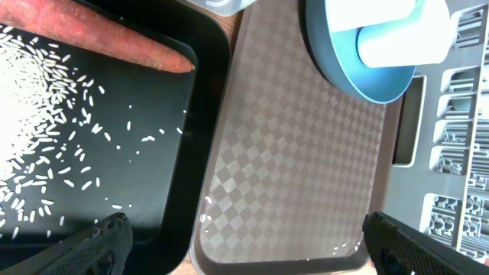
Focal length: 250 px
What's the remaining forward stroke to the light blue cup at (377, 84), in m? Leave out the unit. 0.26
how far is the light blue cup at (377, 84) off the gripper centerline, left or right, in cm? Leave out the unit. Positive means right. 17
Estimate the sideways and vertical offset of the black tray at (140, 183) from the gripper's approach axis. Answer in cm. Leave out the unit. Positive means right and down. (-8, 4)
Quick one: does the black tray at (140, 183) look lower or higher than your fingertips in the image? higher
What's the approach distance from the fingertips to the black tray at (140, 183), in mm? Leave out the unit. 83
